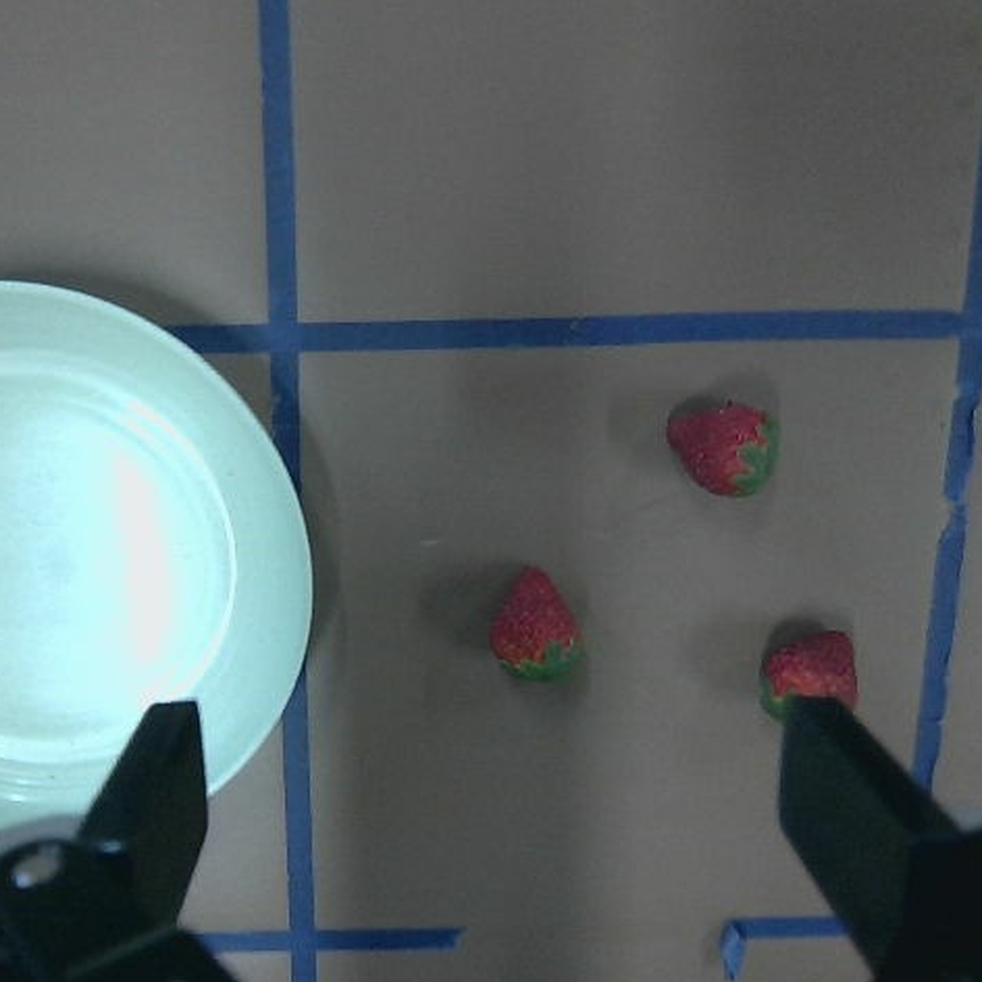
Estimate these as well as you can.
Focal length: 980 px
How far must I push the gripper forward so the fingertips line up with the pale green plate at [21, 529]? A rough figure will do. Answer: 18 cm
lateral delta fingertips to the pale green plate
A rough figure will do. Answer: Left 15 cm
